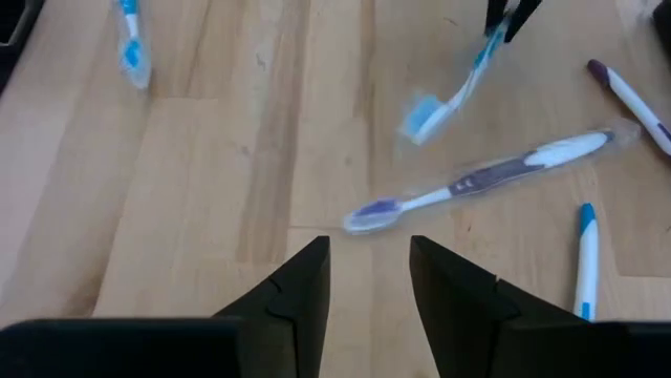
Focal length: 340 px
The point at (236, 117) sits 21.2 cm from the camera.
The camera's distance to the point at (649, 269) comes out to 19.0 cm.
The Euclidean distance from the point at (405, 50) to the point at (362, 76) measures 3.8 cm.
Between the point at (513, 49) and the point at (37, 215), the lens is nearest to the point at (37, 215).
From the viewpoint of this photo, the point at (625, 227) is 19.8 cm away.
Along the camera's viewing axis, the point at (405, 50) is 23.5 cm out.
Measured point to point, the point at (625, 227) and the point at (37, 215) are 33.6 cm apart.
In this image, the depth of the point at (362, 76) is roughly 22.6 cm.
